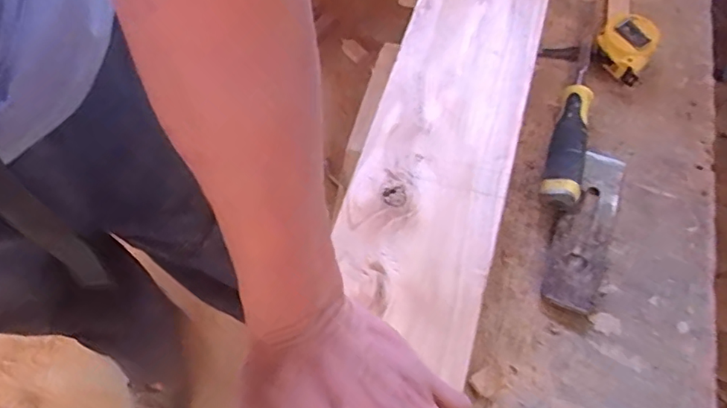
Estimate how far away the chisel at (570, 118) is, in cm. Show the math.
Opposite edges: (584, 40), (564, 210)
True size: about 16.3 cm
Size in the image = sqrt((584 - 564)^2 + (210 - 40)^2) = 171 px
Focal length: about 530 px
Distance from the camera = focal length * true size / size in the image = 530 * 16.3 / 171 = 50.5 cm
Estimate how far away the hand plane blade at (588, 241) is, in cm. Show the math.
Opposite edges: (609, 156), (562, 307)
True size: about 13.7 cm
Size in the image = sqrt((609 - 562)^2 + (307 - 156)^2) = 158 px
Distance from the camera = focal length * true size / size in the image = 530 * 13.7 / 158 = 46.0 cm
